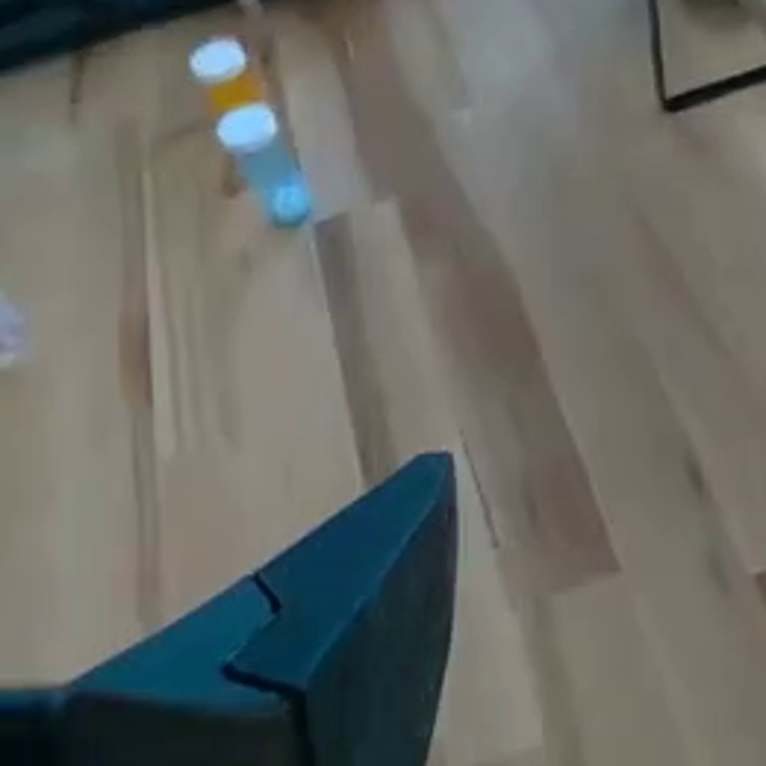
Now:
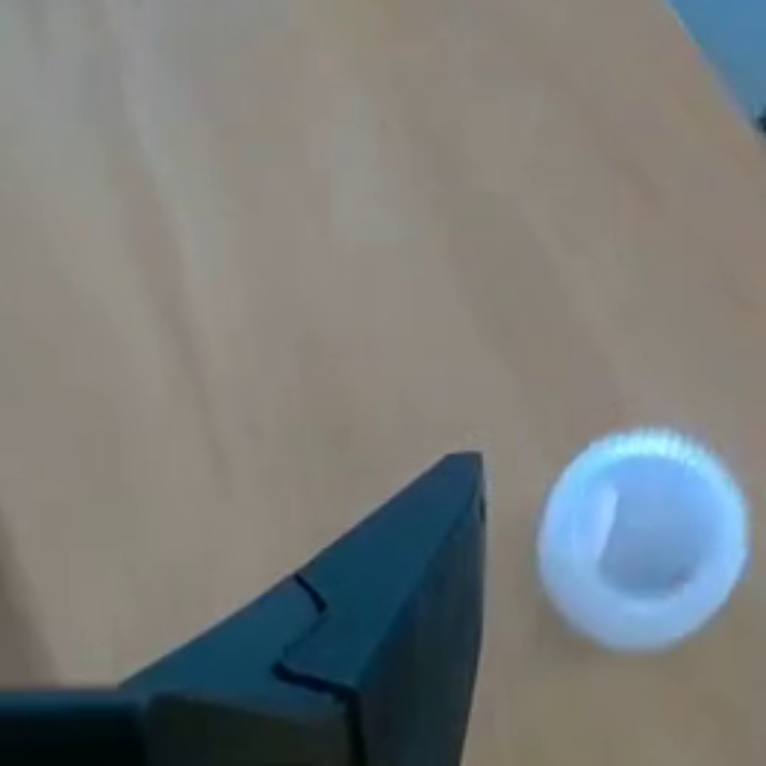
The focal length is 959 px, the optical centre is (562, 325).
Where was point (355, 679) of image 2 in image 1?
on the gripper
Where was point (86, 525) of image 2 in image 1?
out of view
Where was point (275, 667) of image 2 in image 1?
on the gripper
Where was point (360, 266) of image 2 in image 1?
out of view
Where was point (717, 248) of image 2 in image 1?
out of view
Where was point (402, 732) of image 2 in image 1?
on the gripper
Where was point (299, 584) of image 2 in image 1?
on the gripper
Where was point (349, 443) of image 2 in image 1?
out of view
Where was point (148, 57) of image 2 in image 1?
out of view
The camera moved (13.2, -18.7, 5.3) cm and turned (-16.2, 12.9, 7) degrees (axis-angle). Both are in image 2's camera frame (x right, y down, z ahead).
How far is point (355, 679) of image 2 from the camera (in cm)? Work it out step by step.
Match in image 1: it moves with the camera, so can't triangulate
Depth ~ 5.9 cm
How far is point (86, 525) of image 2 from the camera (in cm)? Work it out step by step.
Match in image 1: out of view, so can't triangulate
Depth ~ 20.4 cm
